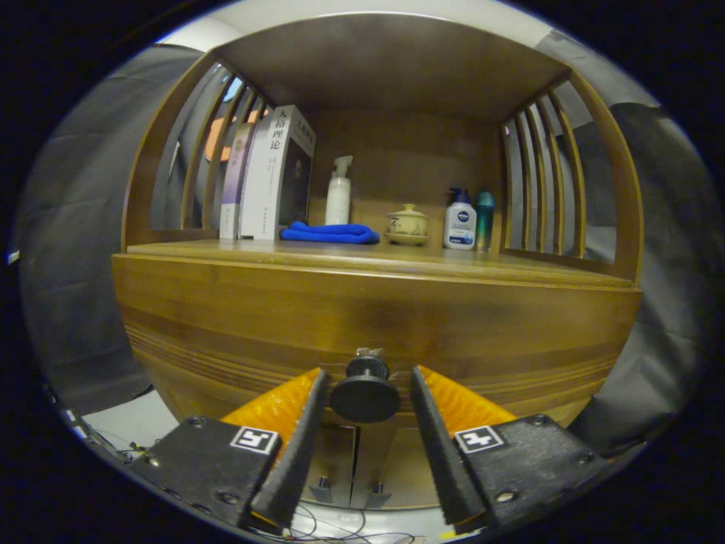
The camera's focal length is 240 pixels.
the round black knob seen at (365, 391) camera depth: 108mm
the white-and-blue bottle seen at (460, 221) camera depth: 434mm
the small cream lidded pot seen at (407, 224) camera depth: 403mm
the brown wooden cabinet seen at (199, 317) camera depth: 151mm
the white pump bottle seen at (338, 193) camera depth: 434mm
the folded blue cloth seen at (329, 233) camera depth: 356mm
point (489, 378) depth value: 140mm
